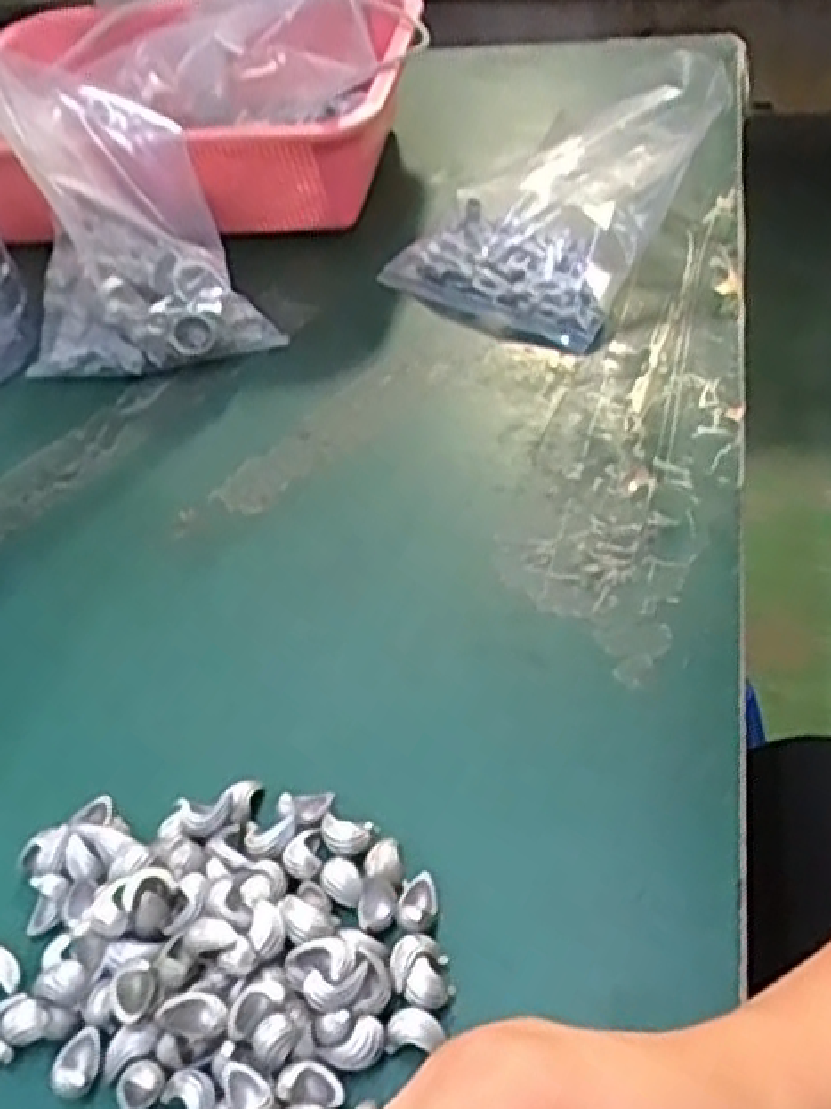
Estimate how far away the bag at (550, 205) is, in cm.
61.9
